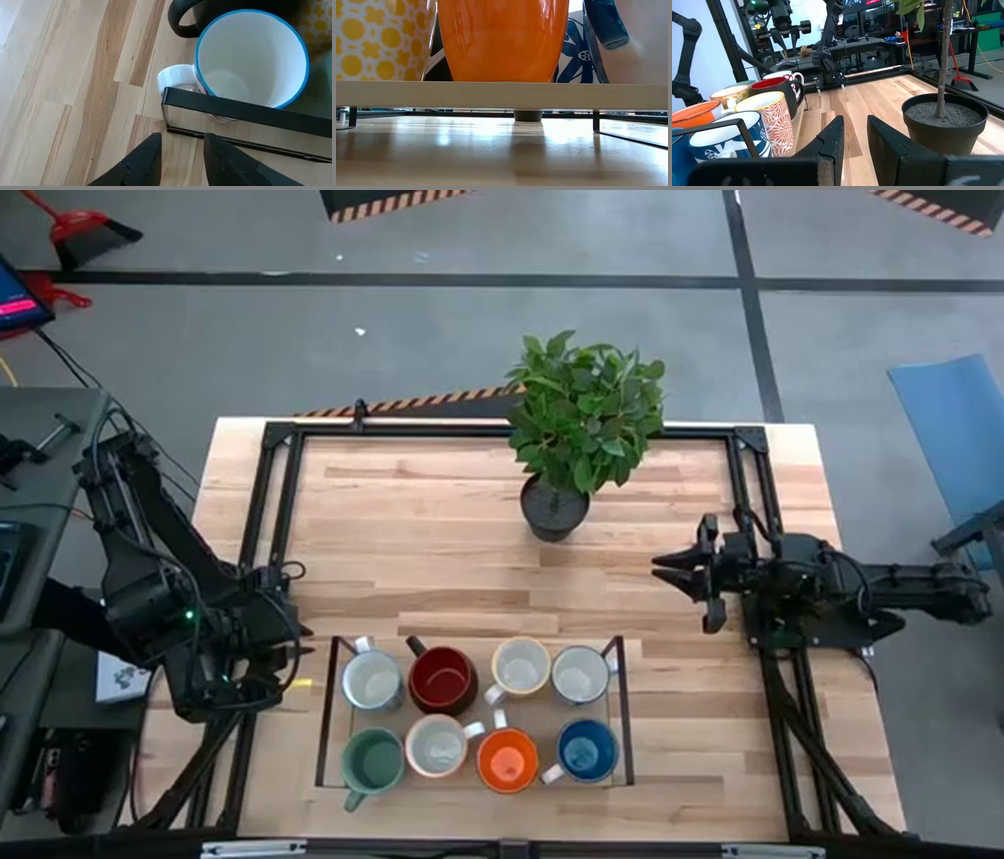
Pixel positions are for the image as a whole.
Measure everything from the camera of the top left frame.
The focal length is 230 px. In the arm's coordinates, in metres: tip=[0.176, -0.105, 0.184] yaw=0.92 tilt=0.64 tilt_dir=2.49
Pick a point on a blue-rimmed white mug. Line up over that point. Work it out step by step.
Blue-rimmed white mug: at (253, 59)
Where the gripper would land: (173, 161)
Error right in the picture ≈ 0.074 m
Error up in the picture ≈ 0.091 m
Picture right, in the arm's axes = (cos(yaw), sin(yaw)) = (cos(0.92), sin(0.92)) = (0.606, 0.796)
Picture up, in the arm's axes = (-sin(yaw), cos(yaw)) = (-0.796, 0.606)
Move = error right · picture right + error up · picture up = 0.074 · (0.606, 0.796) + 0.091 · (-0.796, 0.606) = (-0.028, 0.114) m
Target = tip + move = (0.176, -0.105) + (-0.028, 0.114) = (0.148, 0.009) m
Length of the move = √((-0.028)² + 0.114²) = 0.117 m
Lined up already (within 0.02 m)? 0.117 ≥ 0.02, so no
